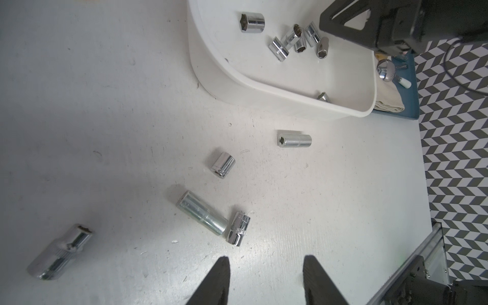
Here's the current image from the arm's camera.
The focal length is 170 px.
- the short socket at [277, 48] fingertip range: 24.0 cm
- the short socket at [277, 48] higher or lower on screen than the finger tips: higher
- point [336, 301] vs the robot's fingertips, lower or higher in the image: lower
